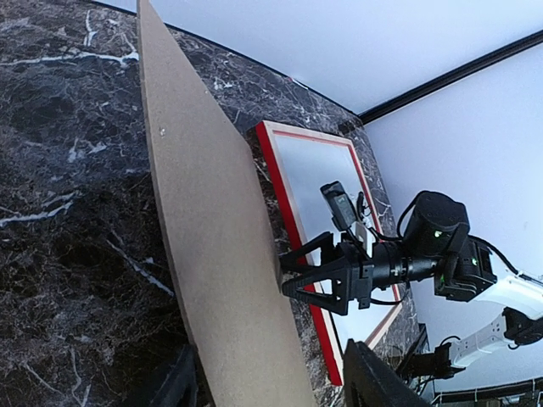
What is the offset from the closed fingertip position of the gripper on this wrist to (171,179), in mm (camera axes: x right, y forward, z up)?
(-39, 18, 64)

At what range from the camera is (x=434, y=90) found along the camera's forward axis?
0.779m

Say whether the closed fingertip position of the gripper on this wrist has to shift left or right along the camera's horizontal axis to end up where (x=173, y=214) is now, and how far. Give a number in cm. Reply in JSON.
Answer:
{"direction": "left", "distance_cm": 3.6}

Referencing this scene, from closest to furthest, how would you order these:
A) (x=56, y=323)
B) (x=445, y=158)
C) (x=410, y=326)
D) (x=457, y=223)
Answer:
(x=56, y=323) < (x=457, y=223) < (x=410, y=326) < (x=445, y=158)

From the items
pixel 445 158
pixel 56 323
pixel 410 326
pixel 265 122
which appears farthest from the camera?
pixel 445 158

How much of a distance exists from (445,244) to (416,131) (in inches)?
26.72

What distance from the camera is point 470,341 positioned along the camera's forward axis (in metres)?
0.475

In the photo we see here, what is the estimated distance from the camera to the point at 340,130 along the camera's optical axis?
2.351ft

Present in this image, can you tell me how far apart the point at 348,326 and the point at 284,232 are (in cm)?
20.8

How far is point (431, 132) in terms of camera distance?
805 millimetres

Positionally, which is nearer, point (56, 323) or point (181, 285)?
point (181, 285)

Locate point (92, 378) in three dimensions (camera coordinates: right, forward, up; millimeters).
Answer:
(-144, 184, -146)

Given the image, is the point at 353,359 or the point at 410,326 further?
the point at 410,326

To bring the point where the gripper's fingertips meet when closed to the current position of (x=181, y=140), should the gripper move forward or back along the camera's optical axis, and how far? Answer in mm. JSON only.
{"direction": "forward", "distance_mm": 42}

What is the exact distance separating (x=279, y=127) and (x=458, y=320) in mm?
807

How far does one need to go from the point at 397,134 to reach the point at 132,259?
2.942 feet

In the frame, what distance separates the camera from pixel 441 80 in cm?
74.6

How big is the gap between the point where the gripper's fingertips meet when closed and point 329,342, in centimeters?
35.2

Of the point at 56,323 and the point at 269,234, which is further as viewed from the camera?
the point at 269,234

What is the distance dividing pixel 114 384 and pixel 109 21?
1.381 ft

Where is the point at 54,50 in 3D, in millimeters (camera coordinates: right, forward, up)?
(-234, 235, 172)

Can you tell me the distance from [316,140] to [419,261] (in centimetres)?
32.6

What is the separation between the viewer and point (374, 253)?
1.098 ft

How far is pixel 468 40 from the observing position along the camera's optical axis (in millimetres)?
565

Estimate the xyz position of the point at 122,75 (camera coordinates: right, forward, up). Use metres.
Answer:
(-0.170, 0.298, 0.154)

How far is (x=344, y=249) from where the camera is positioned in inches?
13.17

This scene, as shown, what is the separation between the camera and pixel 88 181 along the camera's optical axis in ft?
0.789
